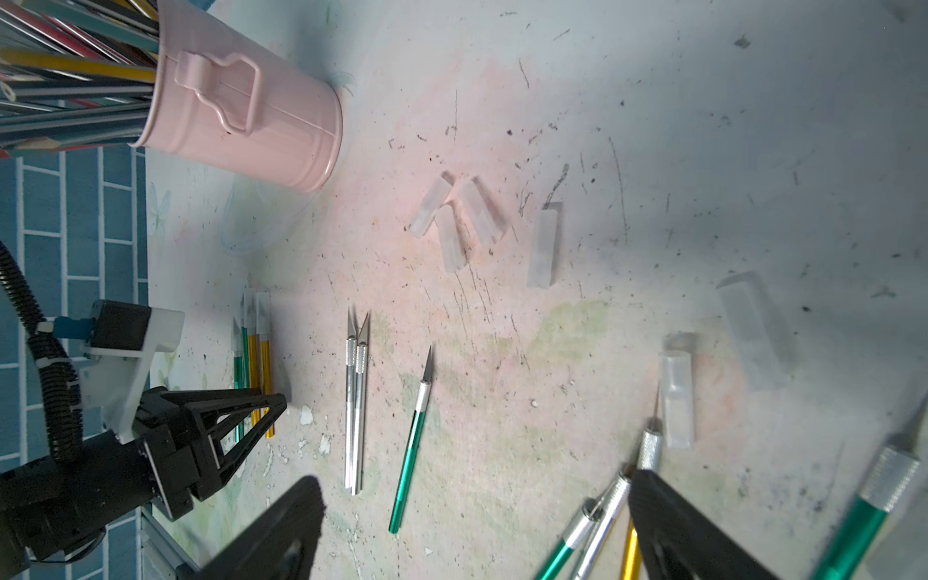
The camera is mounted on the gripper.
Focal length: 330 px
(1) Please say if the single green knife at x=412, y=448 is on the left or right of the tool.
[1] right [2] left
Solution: 2
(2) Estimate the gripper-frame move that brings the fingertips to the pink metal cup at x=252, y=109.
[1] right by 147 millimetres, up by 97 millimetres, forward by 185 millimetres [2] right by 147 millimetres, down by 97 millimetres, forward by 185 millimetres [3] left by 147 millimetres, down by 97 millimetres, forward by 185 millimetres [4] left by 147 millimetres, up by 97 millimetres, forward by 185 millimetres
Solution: 4
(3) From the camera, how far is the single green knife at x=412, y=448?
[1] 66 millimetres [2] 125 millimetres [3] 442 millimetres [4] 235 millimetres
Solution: 4
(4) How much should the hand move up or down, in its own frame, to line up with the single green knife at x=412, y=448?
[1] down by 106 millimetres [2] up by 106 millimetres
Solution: 1
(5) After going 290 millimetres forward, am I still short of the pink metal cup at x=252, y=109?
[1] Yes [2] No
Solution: 2
